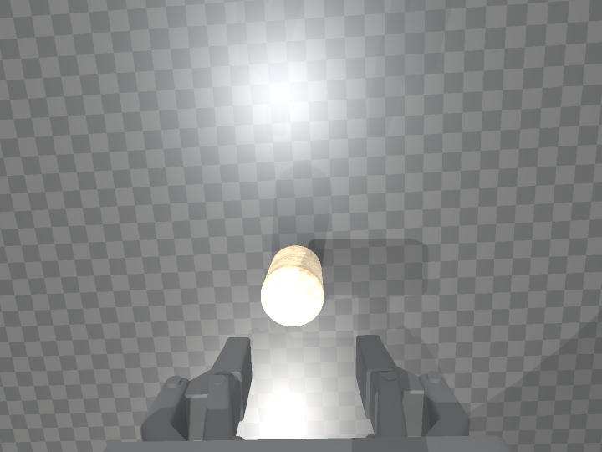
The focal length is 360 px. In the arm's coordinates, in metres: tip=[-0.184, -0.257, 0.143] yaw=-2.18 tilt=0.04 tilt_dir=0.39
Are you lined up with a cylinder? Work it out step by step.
Cylinder: at (293, 287)
Going straight down, the gripper lands at: (305, 313)
Error right in the image ≈ -0.007 m
Error up in the image ≈ 0.015 m
Image right, in the arm's axes = (cos(yaw), sin(yaw)) = (cos(-2.18), sin(-2.18)) = (-0.572, -0.820)
Image up, in the arm's axes = (-sin(yaw), cos(yaw)) = (0.820, -0.572)
Move = error right * image right + error up * image up = -0.007 * (-0.572, -0.820) + 0.015 * (0.820, -0.572) = (0.016, -0.003) m
New position = tip + move = (-0.184, -0.257) + (0.016, -0.003) = (-0.168, -0.260) m
Length of the move = sqrt(0.016^2 + (-0.003)^2) = 0.016 m
Lined up (within 0.02 m)? 0.016 < 0.02, so yes
